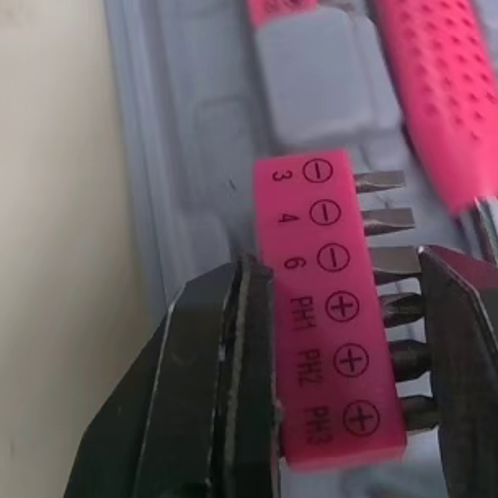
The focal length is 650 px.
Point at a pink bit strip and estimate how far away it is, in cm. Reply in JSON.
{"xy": [311, 224], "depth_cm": 10.2}
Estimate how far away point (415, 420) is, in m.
0.09
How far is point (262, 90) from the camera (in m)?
0.14
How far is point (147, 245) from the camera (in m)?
0.13
